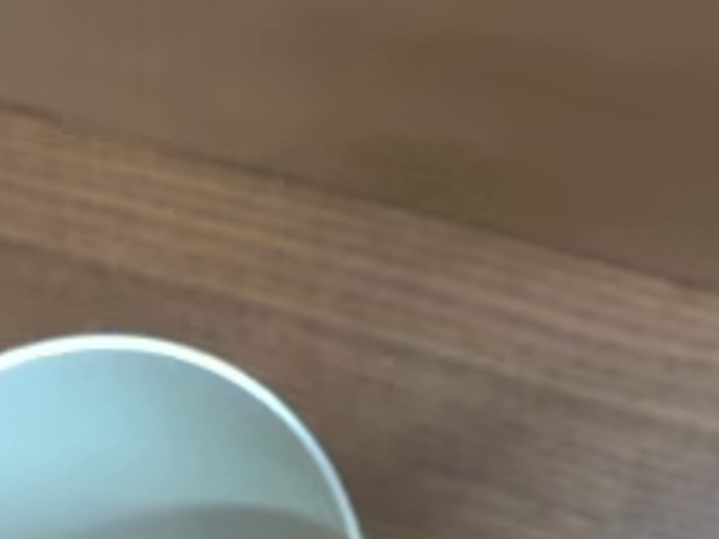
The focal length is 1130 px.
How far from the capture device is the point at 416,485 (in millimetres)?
338

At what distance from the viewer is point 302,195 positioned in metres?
0.386

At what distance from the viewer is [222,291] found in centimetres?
37.7

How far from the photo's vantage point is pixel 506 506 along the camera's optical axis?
33.0cm

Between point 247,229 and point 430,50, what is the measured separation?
12.6cm

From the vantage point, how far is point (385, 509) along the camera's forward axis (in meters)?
0.336

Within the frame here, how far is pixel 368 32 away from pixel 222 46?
54 millimetres

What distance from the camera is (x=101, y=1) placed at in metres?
0.322

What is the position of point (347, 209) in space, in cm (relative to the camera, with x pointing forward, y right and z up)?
(38.1, -0.3, 2.0)

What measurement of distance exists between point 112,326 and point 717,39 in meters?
0.224

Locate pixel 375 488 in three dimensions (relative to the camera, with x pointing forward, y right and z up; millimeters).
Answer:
(340, 6, -66)

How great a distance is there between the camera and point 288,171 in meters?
0.380

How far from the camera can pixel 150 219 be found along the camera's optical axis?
39.4 cm

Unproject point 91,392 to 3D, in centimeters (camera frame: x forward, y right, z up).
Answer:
(19.8, -4.5, -2.1)

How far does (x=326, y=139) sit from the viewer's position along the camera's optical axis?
13.66 inches

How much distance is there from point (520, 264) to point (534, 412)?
5.0 centimetres
